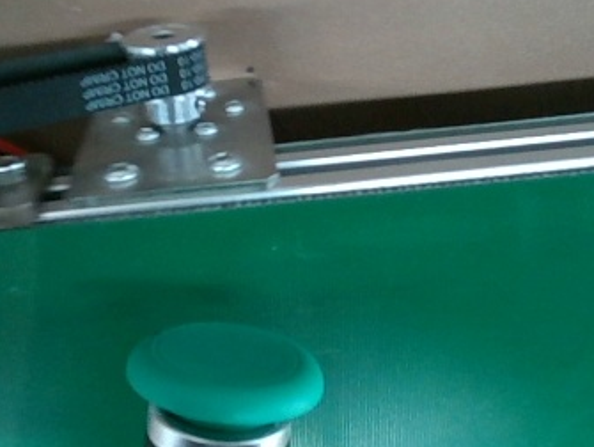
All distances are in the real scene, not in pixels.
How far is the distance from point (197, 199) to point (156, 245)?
1.6 cm

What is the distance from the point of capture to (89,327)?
0.560 ft

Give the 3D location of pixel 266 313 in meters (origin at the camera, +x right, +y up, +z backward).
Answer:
(-0.008, -0.023, -0.175)

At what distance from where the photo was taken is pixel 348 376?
19.0cm

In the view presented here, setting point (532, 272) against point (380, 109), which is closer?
point (532, 272)

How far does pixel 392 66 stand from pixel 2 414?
154 millimetres

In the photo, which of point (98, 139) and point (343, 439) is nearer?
point (98, 139)

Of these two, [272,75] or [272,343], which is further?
[272,75]

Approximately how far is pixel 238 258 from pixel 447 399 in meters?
0.08

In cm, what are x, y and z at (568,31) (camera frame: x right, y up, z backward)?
(8.3, 5.9, -21.9)

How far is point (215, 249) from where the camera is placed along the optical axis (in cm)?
16.3

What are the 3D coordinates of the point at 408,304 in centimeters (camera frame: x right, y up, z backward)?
(2.9, -2.1, -17.9)

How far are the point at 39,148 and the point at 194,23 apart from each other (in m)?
0.06

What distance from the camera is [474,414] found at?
20.4 cm

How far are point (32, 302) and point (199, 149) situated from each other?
0.183ft

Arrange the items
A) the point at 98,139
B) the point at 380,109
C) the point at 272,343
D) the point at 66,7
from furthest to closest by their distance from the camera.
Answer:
the point at 380,109 > the point at 66,7 > the point at 98,139 > the point at 272,343

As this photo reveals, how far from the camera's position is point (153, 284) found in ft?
0.55

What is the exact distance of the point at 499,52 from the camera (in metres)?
0.22

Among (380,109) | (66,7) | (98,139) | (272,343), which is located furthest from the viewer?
(380,109)

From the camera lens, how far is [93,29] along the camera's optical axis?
199mm

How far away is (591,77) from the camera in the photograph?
22.7cm

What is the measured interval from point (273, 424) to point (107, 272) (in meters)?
0.06

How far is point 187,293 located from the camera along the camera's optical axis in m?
0.17
